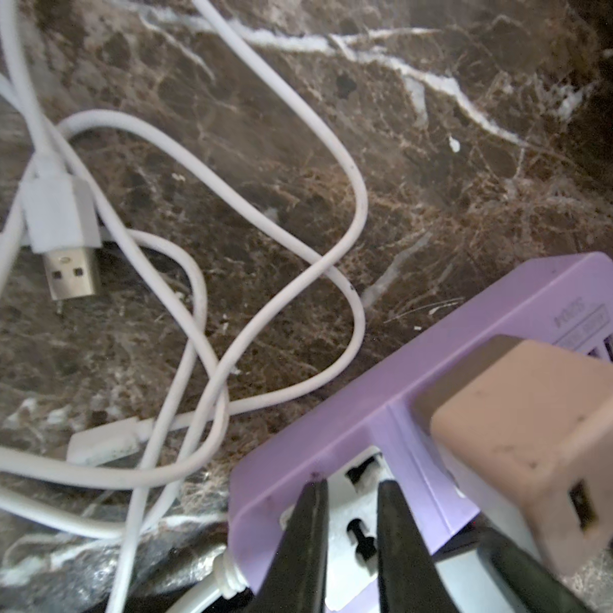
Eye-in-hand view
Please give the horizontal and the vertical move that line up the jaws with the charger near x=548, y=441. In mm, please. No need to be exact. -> right 39 millimetres; up 35 millimetres
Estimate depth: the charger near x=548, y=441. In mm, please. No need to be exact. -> about 68 millimetres
